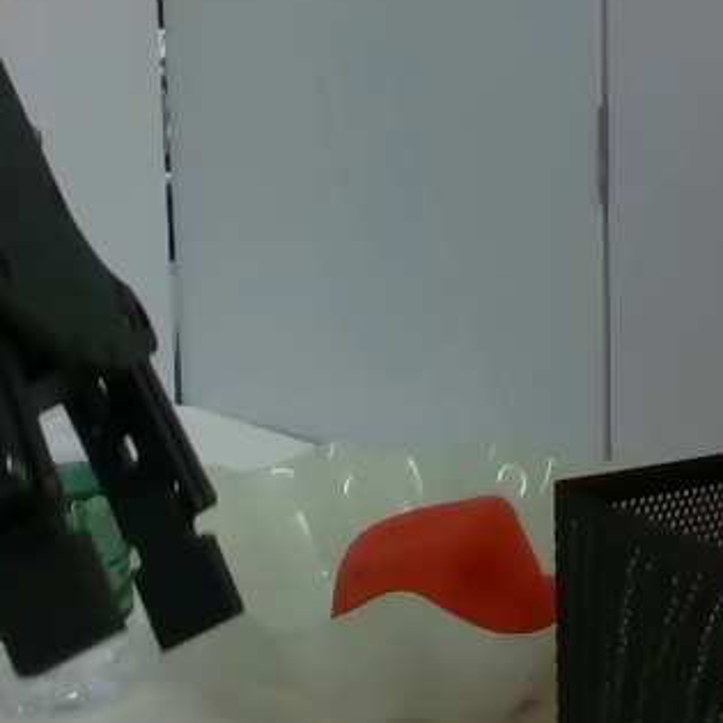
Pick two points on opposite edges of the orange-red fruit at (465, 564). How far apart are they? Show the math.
Real size ≈ 7.3 cm
Edges: (340, 564), (538, 564)
Size in pixels = 538 - 340 = 198 px
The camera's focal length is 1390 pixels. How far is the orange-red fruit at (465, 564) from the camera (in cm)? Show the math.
Distance from the camera = focal length * real size / size in pixels = 1390 * 7.3 / 198 = 51.2 cm
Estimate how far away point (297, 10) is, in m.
0.854
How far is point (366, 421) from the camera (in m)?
0.840
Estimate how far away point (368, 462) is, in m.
0.645
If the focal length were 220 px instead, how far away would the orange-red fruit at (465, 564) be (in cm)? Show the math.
Distance from the camera = focal length * real size / size in pixels = 220 * 7.3 / 198 = 8.1 cm
